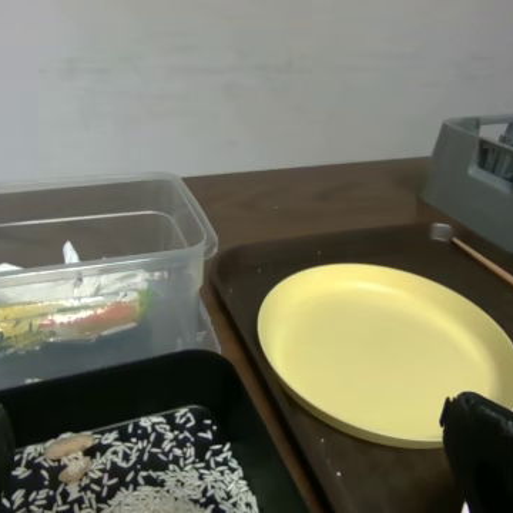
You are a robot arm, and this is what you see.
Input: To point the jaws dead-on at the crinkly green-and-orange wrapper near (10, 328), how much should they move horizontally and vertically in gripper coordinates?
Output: Move 11.9 cm to the left and 7.7 cm down.
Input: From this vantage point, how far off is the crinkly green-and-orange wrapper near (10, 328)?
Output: Maybe 25.8 cm.
